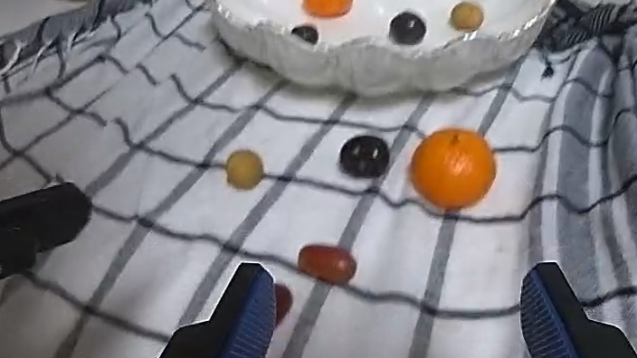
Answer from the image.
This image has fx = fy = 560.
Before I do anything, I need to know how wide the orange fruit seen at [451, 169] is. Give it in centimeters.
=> 4.4 cm or so.
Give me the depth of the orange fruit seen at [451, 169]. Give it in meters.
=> Depth: 0.291 m.
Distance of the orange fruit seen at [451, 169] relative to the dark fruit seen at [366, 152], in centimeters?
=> Roughly 5.1 cm.
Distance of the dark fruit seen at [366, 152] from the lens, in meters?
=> I'd say 0.313 m.
